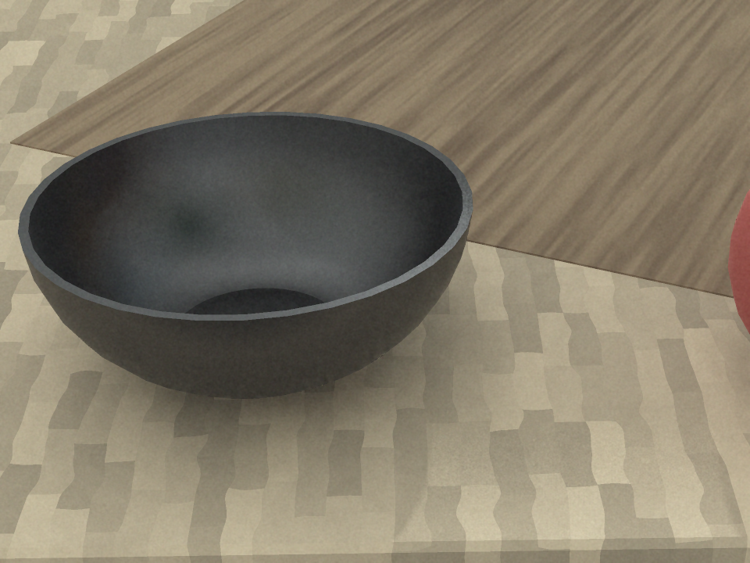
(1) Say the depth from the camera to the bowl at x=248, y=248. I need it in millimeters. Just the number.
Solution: 513
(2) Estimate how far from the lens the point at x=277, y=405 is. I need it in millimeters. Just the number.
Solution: 450
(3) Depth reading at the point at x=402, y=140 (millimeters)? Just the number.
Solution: 494
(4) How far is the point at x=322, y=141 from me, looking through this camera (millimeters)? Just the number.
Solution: 512
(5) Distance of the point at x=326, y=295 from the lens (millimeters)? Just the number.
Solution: 496
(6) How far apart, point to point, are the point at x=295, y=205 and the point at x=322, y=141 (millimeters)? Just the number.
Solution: 23
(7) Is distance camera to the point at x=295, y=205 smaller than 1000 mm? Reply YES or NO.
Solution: YES.
